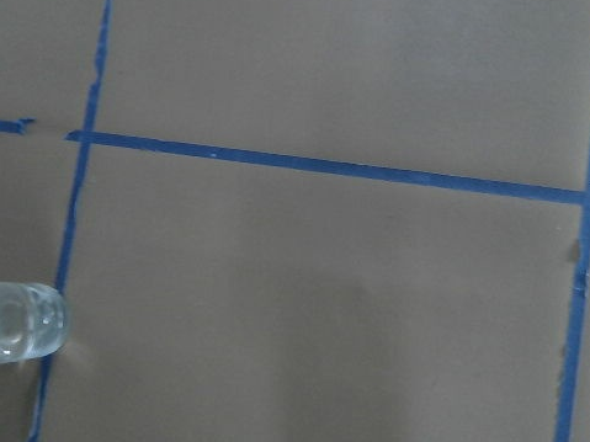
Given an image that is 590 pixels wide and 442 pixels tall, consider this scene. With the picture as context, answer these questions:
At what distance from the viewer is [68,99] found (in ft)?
1.634

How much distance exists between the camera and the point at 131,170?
0.480m

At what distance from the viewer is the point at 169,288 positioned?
0.463 meters

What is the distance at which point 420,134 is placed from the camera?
1.416ft

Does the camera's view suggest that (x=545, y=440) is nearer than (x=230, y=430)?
Yes

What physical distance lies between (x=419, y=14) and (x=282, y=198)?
179 millimetres

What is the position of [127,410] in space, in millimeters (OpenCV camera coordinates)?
(-132, 151, 461)

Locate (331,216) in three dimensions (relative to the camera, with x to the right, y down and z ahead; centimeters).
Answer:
(2.9, -0.4, 44.0)

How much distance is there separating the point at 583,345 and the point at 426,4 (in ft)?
0.924

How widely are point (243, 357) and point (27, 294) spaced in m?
0.170

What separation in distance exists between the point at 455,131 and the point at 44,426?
40.3 centimetres

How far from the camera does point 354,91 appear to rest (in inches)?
17.54

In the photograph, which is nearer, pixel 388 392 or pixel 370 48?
pixel 388 392

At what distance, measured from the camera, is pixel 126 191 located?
47.9cm

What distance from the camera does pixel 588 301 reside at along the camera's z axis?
0.395 meters

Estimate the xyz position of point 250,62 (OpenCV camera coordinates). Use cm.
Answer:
(-3.6, -12.9, 46.6)

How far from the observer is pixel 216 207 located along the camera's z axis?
46.1 cm

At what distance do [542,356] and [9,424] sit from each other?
426mm

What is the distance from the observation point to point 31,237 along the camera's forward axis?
1.618 ft

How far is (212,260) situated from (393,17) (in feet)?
0.783

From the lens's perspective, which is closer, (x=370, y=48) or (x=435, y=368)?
(x=435, y=368)
